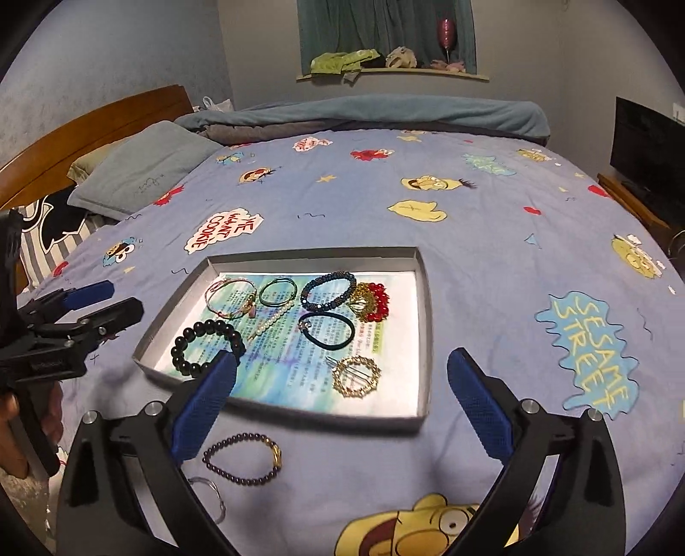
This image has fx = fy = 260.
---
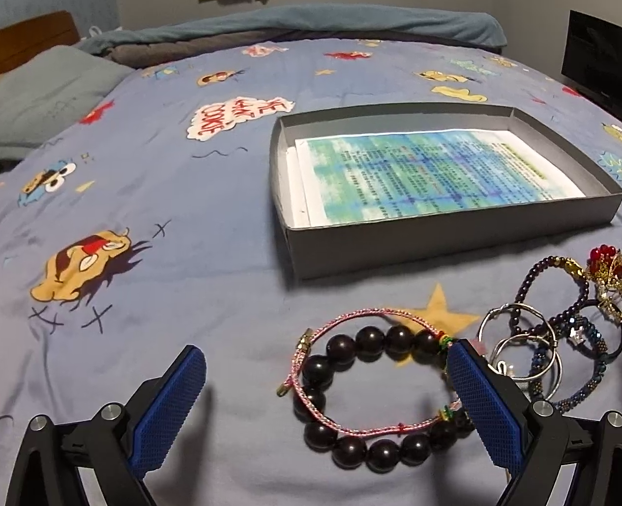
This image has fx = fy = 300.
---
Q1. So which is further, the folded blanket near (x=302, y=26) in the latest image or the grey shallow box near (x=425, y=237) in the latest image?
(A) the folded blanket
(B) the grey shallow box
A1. A

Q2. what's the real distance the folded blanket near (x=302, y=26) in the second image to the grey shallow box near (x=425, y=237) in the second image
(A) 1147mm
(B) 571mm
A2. A

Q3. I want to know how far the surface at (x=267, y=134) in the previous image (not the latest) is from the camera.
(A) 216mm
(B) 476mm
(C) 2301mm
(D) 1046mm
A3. D

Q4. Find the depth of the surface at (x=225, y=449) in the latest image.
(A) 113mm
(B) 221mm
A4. A

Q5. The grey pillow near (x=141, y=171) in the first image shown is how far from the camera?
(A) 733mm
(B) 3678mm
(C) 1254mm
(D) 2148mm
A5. A

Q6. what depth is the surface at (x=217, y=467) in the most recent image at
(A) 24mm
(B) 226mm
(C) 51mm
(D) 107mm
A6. D

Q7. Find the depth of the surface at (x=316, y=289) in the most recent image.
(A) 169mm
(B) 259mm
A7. A

